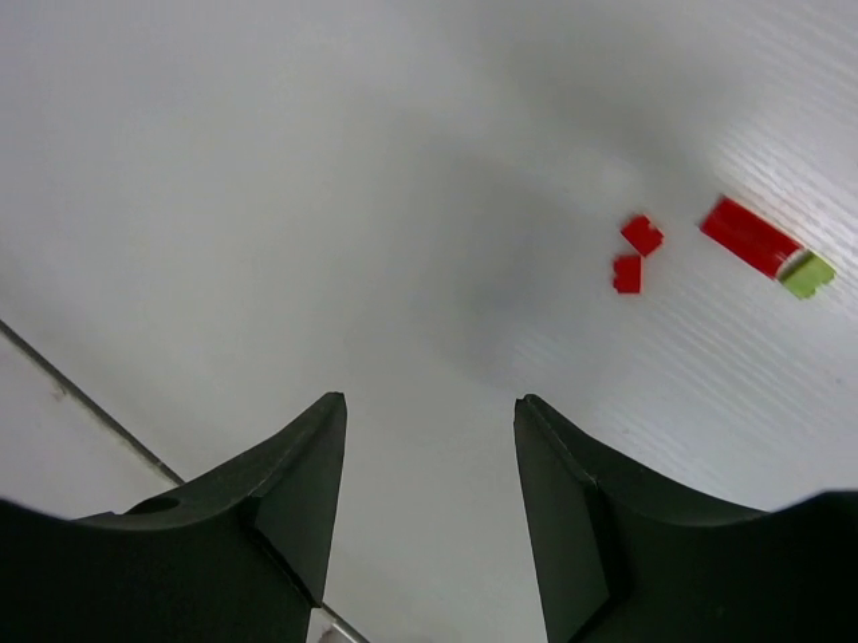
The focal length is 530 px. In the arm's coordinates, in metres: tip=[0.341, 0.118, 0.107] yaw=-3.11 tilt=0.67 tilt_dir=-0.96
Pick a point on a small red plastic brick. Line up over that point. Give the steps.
Small red plastic brick: at (645, 237)
Going straight down, the gripper lands at: (529, 302)
Error right in the picture ≈ 0.049 m
Error up in the picture ≈ 0.034 m
Picture right, in the arm's axes = (cos(yaw), sin(yaw)) = (cos(-3.11), sin(-3.11)) = (-1.000, -0.032)
Picture up, in the arm's axes = (-sin(yaw), cos(yaw)) = (0.032, -1.000)
Move = error right × picture right + error up × picture up = 0.049 × (-1.000, -0.032) + 0.034 × (0.032, -1.000) = (-0.048, -0.036) m
Target = tip + move = (0.341, 0.118) + (-0.048, -0.036) = (0.293, 0.082) m
Distance to move = √((-0.048)² + (-0.036)²) = 0.060 m
Lined up before moving (within 0.02 m)? 0.060 ≥ 0.02, so no
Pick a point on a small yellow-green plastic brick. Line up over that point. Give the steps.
Small yellow-green plastic brick: at (811, 273)
Going straight down, the gripper lands at: (529, 302)
Error right in the picture ≈ 0.112 m
Error up in the picture ≈ 0.023 m
Picture right, in the arm's axes = (cos(yaw), sin(yaw)) = (cos(-3.11), sin(-3.11)) = (-1.000, -0.032)
Picture up, in the arm's axes = (-sin(yaw), cos(yaw)) = (0.032, -1.000)
Move = error right × picture right + error up × picture up = 0.112 × (-1.000, -0.032) + 0.023 × (0.032, -1.000) = (-0.111, -0.027) m
Target = tip + move = (0.341, 0.118) + (-0.111, -0.027) = (0.230, 0.091) m
Distance to move = √((-0.111)² + (-0.027)²) = 0.114 m
Lined up before moving (within 0.02 m)? 0.114 ≥ 0.02, so no
